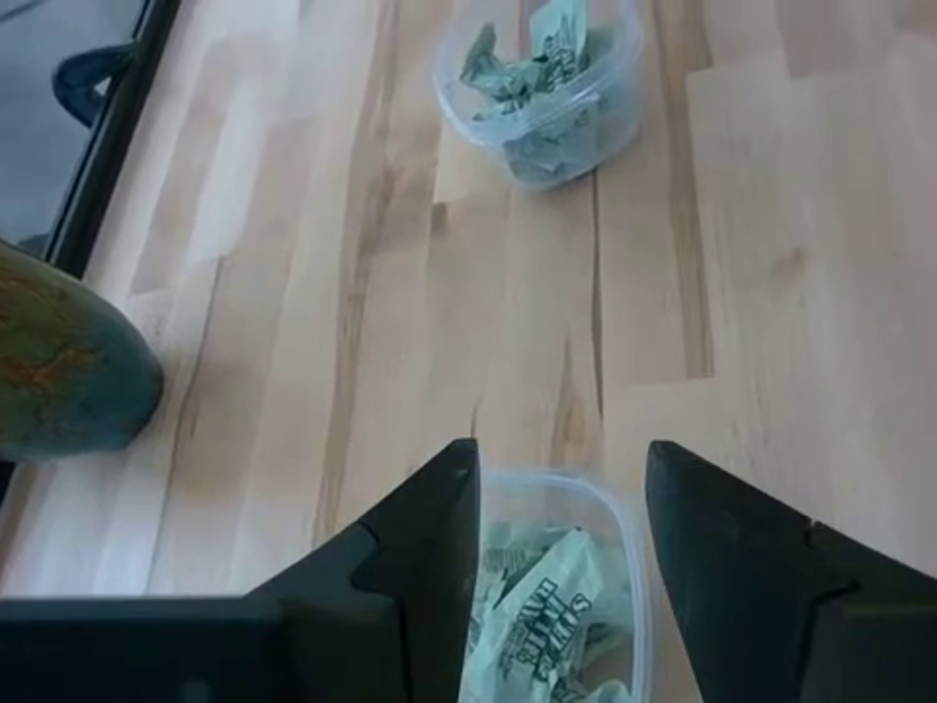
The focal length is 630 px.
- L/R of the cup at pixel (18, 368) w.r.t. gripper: Left
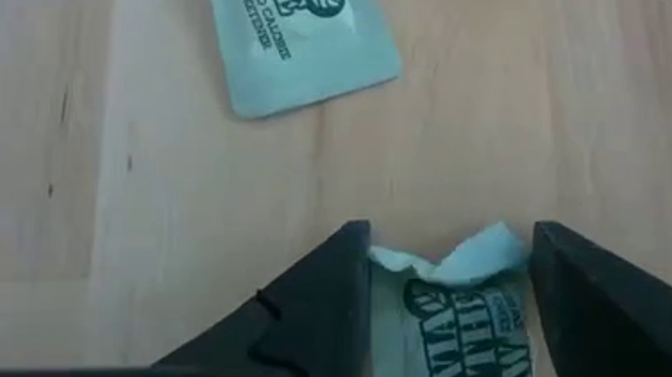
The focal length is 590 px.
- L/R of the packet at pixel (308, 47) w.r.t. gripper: Left
